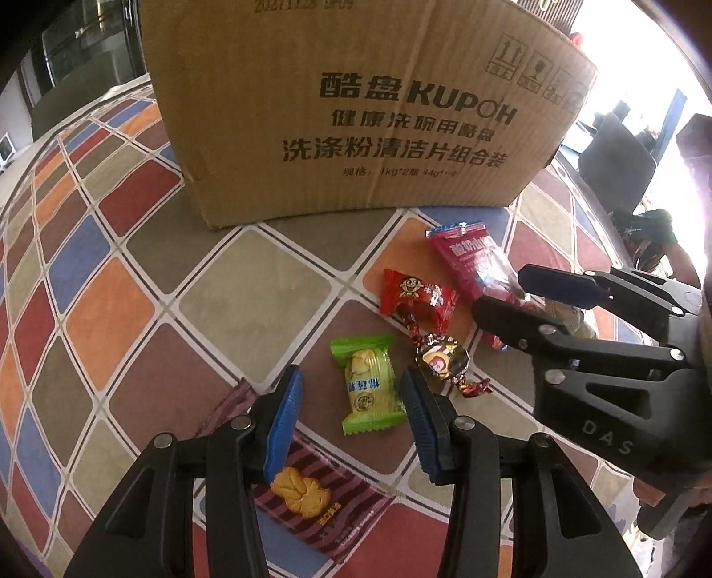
1. From where this photo was taken, how far away is the red candy seen at (418, 298)?
I'd say 13.2 cm.
2. From where this photo was taken, how far away is the green packet seen at (370, 385)?
I'd say 11.5 cm.
3. From where this photo was taken, how far away is the foil-wrapped candy seen at (443, 360)?
I'd say 12.0 cm.
4. From where this photo was taken, how far away is the point at (293, 211)?
I'd say 15.3 cm.
5. From where this photo was taken, how far away is the maroon cookie packet seen at (312, 494)?
I'd say 9.6 cm.
6. From where this photo was taken, how far away is the large cardboard box seen at (356, 116)?
I'd say 9.9 cm.
